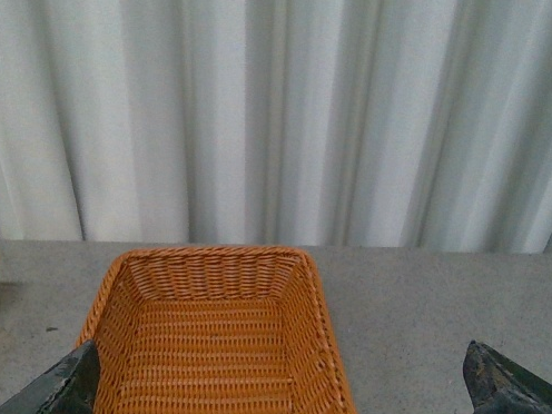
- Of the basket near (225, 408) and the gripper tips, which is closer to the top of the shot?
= the gripper tips
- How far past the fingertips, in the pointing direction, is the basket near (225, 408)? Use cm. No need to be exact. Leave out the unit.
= 21
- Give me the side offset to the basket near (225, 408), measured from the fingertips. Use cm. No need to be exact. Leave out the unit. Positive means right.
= -2
